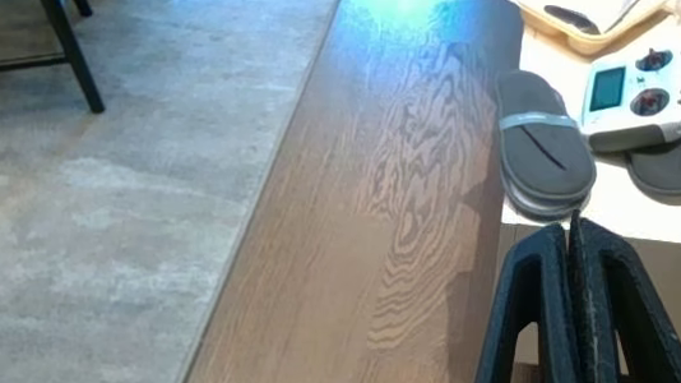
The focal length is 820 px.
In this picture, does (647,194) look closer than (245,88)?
Yes

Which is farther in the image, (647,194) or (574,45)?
(574,45)

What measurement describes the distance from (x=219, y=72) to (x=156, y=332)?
2.346 feet

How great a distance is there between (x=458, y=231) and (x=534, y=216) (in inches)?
21.10

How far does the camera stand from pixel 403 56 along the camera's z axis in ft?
6.408

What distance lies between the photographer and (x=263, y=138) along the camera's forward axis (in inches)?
69.15

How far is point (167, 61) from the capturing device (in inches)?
77.00

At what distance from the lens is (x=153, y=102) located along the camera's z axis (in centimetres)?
185.1

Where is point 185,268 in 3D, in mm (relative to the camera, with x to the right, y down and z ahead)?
(-265, 138, 1511)

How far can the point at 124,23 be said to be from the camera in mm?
2068

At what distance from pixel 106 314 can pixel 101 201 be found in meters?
0.278

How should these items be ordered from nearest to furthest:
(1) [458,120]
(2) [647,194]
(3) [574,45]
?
(2) [647,194]
(3) [574,45]
(1) [458,120]

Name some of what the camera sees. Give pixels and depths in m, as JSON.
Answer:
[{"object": "floor", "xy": [322, 359], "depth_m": 1.351}]

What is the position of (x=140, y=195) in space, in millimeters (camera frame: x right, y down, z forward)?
(-366, 12, 1652)

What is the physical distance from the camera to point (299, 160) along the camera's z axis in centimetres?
170.8

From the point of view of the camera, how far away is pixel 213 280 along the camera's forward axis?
148.8 centimetres

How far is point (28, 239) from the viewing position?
1583mm

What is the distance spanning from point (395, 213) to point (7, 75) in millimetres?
913
